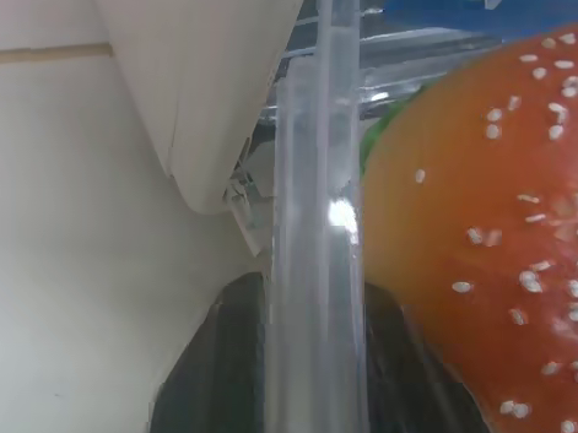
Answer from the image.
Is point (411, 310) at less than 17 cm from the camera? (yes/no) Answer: Yes
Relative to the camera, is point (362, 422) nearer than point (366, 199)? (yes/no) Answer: Yes
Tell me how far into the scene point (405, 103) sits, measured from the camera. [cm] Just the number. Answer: 9.7
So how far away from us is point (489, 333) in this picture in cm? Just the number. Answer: 7.5
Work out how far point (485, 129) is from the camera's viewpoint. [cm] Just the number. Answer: 7.9
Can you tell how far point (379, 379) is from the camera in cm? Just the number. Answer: 6.7
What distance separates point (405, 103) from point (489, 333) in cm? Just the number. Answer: 4.6
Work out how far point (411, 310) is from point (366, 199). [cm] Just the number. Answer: 2.2
